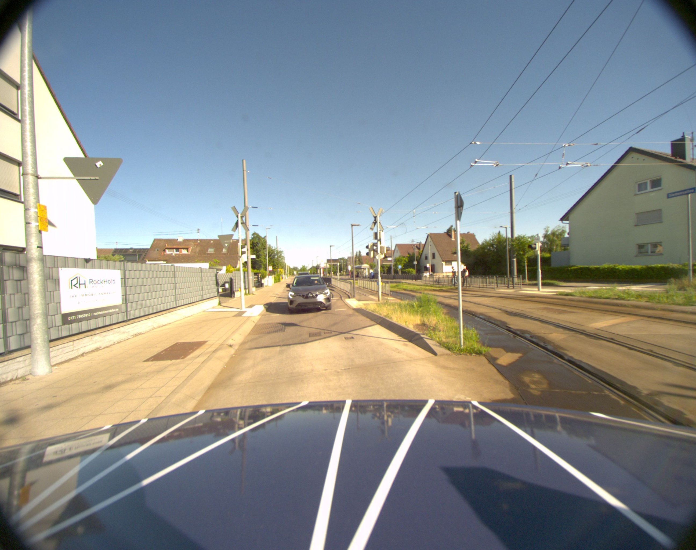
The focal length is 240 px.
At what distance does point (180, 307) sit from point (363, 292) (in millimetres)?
13308

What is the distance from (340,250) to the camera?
60389 millimetres

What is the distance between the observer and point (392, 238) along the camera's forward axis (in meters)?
62.6

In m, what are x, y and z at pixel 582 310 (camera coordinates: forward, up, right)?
(8.52, -1.14, 8.13)

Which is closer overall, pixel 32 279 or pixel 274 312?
pixel 32 279

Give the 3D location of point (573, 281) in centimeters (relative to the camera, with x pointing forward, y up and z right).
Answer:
(2242, -37, 2052)

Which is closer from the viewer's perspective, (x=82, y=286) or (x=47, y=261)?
(x=82, y=286)

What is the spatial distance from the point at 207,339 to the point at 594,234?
3484 centimetres

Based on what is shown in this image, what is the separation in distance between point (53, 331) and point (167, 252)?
192 feet

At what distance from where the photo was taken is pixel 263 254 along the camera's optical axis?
43.2 meters

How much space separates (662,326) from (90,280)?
13123mm

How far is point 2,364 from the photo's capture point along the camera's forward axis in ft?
11.2

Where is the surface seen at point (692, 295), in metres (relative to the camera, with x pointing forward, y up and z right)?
(9.24, -0.65, 12.95)

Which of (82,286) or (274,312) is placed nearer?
(82,286)

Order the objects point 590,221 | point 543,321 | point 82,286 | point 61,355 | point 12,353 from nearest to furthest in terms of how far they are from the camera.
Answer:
1. point 12,353
2. point 61,355
3. point 82,286
4. point 543,321
5. point 590,221

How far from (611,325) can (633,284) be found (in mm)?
17855

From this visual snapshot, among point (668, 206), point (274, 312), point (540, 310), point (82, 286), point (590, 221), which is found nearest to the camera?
point (82, 286)

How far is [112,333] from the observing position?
545 centimetres

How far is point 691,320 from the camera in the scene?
650cm

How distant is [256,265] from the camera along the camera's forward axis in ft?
148

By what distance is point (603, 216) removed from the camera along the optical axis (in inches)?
956

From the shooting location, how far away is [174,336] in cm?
655

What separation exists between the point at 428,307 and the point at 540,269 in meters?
24.0
